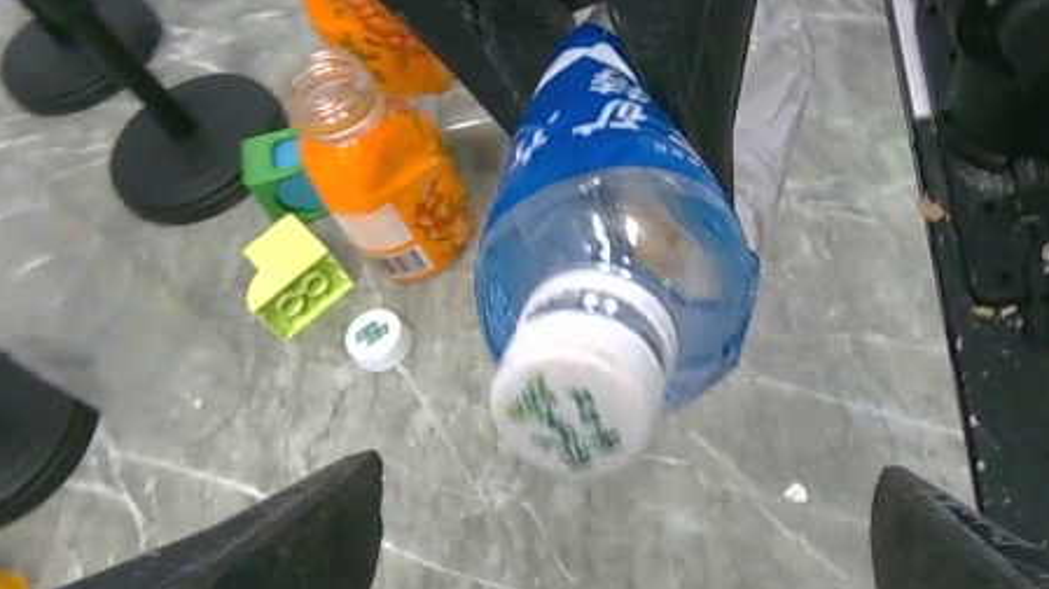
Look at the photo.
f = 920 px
Compute the depth of the orange bottle located at (346, 15) in camera coordinates.
Roughly 48.1 cm.

Looking at the white cap located at (377, 342), how wide is it?
Roughly 3.1 cm.

Determine the distance from the orange bottle located at (346, 15) to the white cap located at (377, 342).
Roughly 17.9 cm.

Could you estimate how far the white cap located at (377, 342) is from the camera?
Roughly 45.1 cm.

